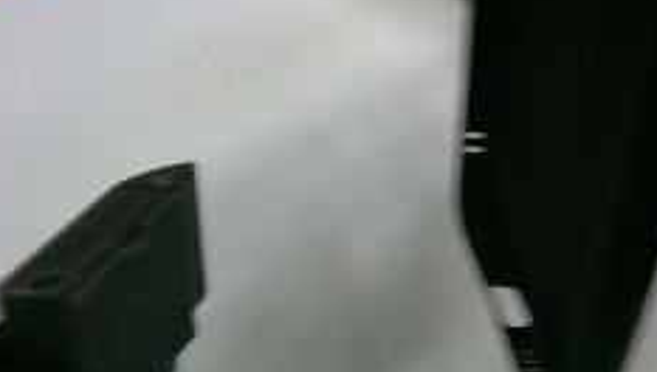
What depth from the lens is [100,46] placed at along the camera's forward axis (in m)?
0.328

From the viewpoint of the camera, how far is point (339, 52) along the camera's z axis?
328 millimetres

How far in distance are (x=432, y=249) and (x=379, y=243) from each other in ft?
0.070

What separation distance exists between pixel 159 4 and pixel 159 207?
301mm

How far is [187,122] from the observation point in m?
0.289

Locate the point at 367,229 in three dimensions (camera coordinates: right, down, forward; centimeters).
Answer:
(1.6, 1.8, 24.7)

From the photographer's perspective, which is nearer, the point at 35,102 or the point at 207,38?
the point at 35,102

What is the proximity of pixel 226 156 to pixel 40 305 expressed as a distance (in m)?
0.212

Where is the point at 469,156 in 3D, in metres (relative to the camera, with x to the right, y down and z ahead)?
(0.039, -0.008, 0.165)

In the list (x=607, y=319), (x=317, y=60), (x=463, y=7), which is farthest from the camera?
(x=463, y=7)

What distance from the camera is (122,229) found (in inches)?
3.08

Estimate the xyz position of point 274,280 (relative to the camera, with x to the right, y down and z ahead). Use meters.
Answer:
(-0.019, 0.035, 0.230)

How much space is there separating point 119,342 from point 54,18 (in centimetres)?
31.9

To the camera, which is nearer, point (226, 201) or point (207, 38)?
point (226, 201)

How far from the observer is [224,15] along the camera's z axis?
13.77 inches

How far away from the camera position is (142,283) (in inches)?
3.03

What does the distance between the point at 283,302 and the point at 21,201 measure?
11.7cm

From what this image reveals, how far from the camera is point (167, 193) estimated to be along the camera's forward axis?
88 mm

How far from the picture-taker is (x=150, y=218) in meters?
0.081

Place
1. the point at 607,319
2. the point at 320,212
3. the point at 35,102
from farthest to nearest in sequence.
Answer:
the point at 35,102
the point at 320,212
the point at 607,319

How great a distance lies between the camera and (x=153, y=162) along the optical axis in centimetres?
27.1

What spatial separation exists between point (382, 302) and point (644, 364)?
0.095 metres

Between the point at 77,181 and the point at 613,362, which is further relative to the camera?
the point at 77,181
